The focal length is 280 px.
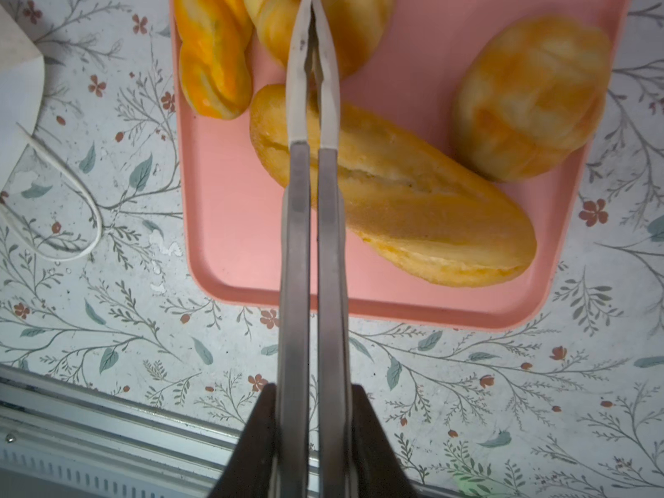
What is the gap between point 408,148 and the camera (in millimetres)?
156

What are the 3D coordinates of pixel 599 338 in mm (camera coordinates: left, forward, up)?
(-205, 229, -64)

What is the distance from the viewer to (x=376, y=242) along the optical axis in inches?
6.68

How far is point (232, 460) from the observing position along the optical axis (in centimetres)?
6.4

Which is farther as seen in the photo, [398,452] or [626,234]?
[398,452]

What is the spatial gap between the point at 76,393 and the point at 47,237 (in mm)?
154

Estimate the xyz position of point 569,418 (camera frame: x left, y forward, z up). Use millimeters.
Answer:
(-197, 248, -132)

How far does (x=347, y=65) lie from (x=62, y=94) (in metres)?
0.219

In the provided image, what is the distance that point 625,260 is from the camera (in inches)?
8.37

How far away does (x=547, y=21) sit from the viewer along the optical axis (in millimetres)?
141

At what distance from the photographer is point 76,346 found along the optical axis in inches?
10.11

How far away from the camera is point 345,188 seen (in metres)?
0.160

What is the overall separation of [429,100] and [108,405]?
38.9cm

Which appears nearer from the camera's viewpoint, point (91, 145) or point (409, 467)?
point (91, 145)

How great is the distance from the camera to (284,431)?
7.1 centimetres

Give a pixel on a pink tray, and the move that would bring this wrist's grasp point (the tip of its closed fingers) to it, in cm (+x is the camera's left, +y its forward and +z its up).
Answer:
(229, 224), offset (7.4, 12.1, 6.7)

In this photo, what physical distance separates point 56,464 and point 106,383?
0.132m

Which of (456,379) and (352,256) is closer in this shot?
(352,256)
